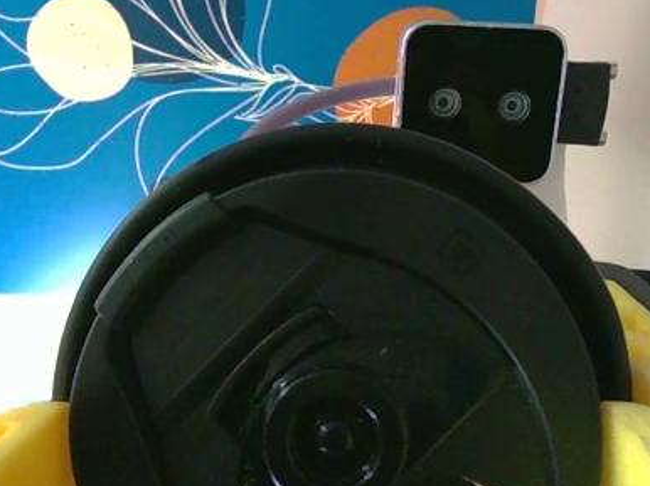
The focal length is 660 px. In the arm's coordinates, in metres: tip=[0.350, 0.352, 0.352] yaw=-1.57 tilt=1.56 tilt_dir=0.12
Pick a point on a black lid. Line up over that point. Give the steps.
Black lid: at (347, 367)
Going straight down, the gripper lands at: (334, 434)
Error right in the image ~ 0.014 m
Error up in the image ~ -0.001 m
Image right, in the arm's axes = (cos(yaw), sin(yaw)) = (cos(-1.57), sin(-1.57)) = (0.001, -1.000)
Image up, in the arm's axes = (-sin(yaw), cos(yaw)) = (1.000, 0.001)
Move = error right * image right + error up * image up = 0.014 * (0.001, -1.000) + (-0.001) * (1.000, 0.001) = (-0.001, -0.014) m
Goal = tip + move = (0.350, 0.352) + (-0.001, -0.014) = (0.349, 0.338) m
Length of the move = sqrt((-0.001)**2 + (-0.014)**2) = 0.014 m
Lined up before the move (within 0.02 m)? 0.014 < 0.02, so yes
